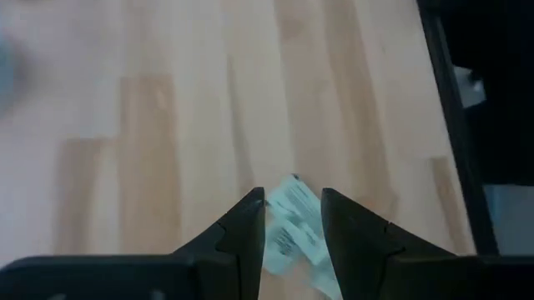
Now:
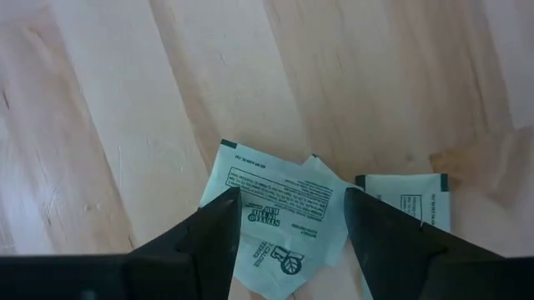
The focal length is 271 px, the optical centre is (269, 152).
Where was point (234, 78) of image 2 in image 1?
[264, 138]
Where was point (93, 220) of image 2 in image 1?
[155, 199]
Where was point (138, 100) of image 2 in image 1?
[208, 136]
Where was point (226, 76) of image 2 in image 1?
[260, 136]
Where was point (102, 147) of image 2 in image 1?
[177, 156]
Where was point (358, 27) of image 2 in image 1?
[328, 130]
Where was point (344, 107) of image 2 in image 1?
[316, 166]
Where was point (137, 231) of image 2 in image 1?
[183, 211]
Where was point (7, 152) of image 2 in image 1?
[111, 145]
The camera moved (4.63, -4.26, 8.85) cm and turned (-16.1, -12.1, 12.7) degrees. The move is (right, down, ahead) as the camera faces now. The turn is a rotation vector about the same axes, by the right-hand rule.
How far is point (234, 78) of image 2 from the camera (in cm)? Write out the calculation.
Match in image 1: (264, 138)
Lens distortion: small
With the camera's turn undone = (264, 138) rotated by (16.1, 12.1, -12.7) degrees = (311, 53)
Parallax in x = 311 - 234 = 77 px
Pixels from centre = 311 - 269 = 42 px
Depth = (focal length × move right - pixels from centre × move ahead) / parallax = (271 × 4.63 - 42 × 8.85) / 77 = (1254.73 - 371.7) / 77 = 883.03 / 77 = 11.5 cm
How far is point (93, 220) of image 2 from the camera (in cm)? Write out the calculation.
Match in image 1: (155, 199)
Lens distortion: small
With the camera's turn undone = (155, 199) rotated by (16.1, 12.1, -12.7) degrees = (223, 138)
Parallax in x = 223 - 93 = 130 px
Pixels from centre = 223 - 269 = -46 px
Depth = (focal length × move right - pixels from centre × move ahead) / parallax = (271 × 4.63 - (-46) × 8.85) / 130 = (1254.73 - (-407.1)) / 130 = 1661.83 / 130 = 12.8 cm
